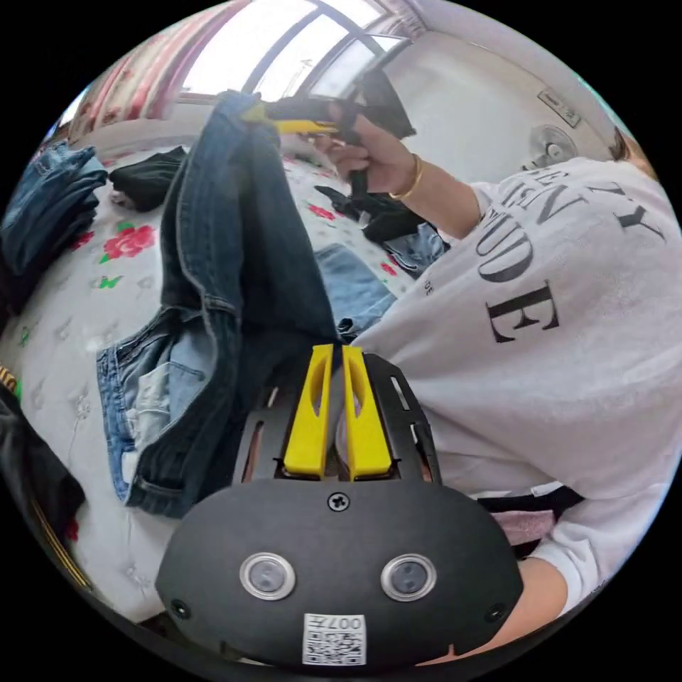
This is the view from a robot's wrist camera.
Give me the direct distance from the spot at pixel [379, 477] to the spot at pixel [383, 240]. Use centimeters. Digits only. 100.5
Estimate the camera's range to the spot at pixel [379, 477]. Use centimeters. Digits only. 6.2
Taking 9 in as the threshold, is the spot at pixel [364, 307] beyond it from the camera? Yes
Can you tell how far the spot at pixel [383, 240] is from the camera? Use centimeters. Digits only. 87.5
